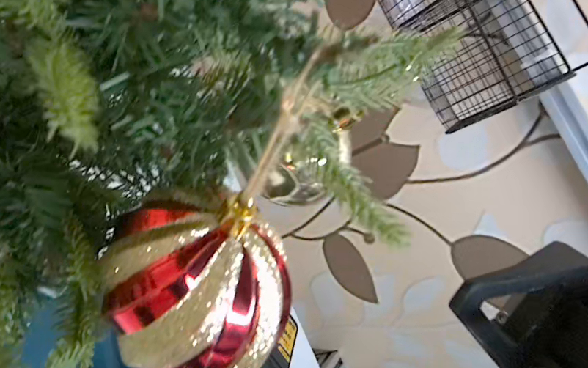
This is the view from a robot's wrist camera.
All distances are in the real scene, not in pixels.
From pixel column 515, row 328 to pixel column 240, row 61 it is 21.5 cm.
From the lens, pixel column 515, row 328 is about 29.6 cm away.
In this photo, of pixel column 232, row 362 and pixel column 240, row 61, the one closer to the camera is pixel column 240, row 61.
